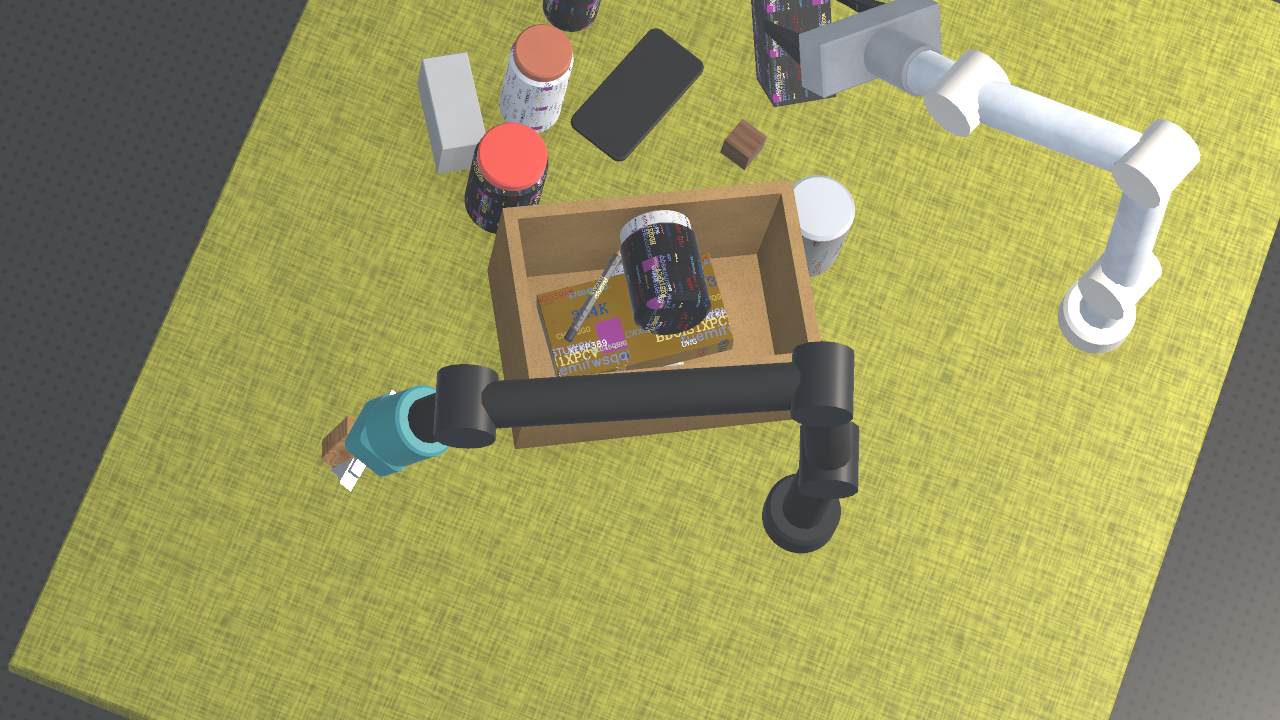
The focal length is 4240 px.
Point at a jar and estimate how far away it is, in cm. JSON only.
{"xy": [505, 173], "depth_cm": 434.7}
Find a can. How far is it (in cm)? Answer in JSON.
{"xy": [823, 219], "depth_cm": 439.5}
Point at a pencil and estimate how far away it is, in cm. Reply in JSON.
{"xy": [593, 297], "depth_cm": 432.7}
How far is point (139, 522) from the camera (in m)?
4.30
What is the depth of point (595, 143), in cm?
450.6
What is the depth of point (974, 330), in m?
4.49
